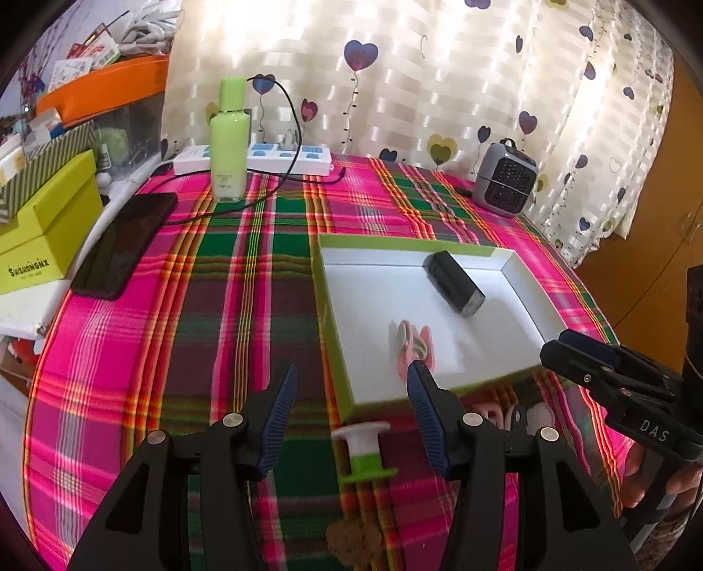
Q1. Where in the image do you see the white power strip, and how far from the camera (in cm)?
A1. (273,158), 34.9 cm

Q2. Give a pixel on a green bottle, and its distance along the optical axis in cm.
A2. (229,141), 23.5 cm

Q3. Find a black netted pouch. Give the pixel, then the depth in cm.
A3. I can't see the black netted pouch here.

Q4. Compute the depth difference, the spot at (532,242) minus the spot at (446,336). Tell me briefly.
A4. 19.7 cm behind.

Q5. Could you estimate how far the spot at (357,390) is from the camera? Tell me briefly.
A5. Close to 17.4 cm.

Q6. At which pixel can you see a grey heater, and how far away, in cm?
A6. (505,180), 39.2 cm

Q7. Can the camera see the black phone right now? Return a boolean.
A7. true

